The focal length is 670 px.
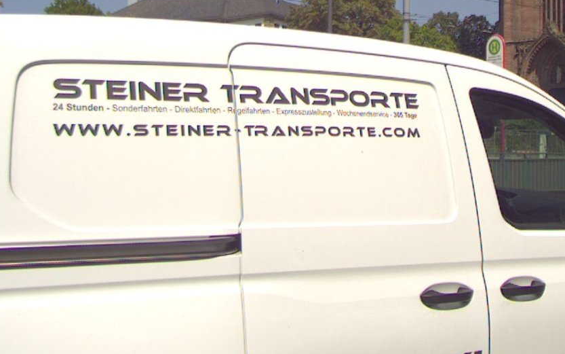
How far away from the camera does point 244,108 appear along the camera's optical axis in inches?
82.0

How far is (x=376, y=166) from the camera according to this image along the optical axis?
7.40ft

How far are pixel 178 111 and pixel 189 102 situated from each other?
54 mm

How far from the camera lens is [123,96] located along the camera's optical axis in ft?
6.45

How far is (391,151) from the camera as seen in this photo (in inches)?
89.9

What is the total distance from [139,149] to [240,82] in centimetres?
41

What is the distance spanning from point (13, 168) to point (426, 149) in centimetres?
134

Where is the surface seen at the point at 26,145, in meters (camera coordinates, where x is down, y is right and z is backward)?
(-0.08, -0.66, -1.74)

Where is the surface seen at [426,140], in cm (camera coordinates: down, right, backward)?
(-12, 52, -237)

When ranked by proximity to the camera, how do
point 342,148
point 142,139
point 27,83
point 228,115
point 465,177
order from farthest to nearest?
point 465,177 → point 342,148 → point 228,115 → point 142,139 → point 27,83

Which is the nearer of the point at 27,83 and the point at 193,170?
the point at 27,83

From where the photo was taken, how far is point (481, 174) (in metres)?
2.43

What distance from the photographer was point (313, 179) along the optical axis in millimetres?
2135

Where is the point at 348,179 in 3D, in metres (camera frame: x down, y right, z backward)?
(0.01, 0.22, -2.18)

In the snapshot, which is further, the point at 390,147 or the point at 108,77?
the point at 390,147

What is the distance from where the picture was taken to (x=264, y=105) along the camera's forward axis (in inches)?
83.1

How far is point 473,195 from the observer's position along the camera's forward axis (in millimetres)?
2411

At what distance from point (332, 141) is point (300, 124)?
12cm

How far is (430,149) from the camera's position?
2332 millimetres

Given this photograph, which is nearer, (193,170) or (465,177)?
(193,170)

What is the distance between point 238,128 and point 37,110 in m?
0.57

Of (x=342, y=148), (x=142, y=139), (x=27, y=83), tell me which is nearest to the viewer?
(x=27, y=83)

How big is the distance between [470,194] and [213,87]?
40.4 inches
